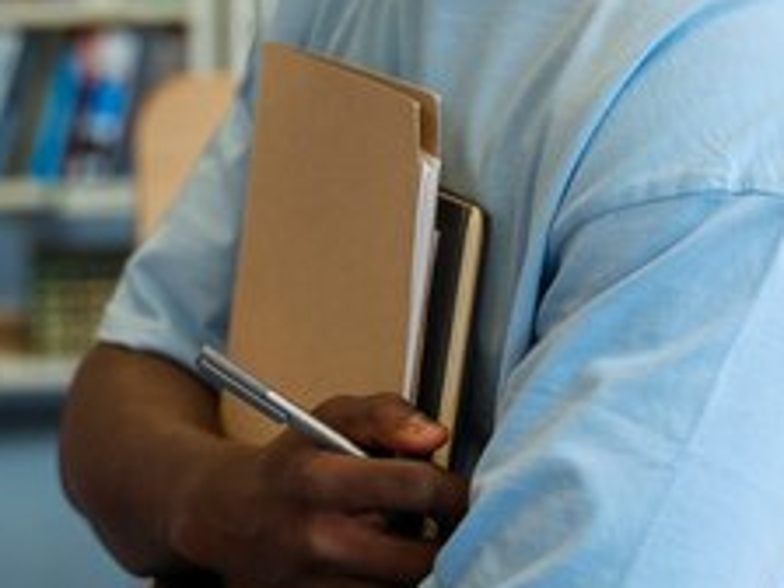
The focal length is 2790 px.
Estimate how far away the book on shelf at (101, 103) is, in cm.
451.6
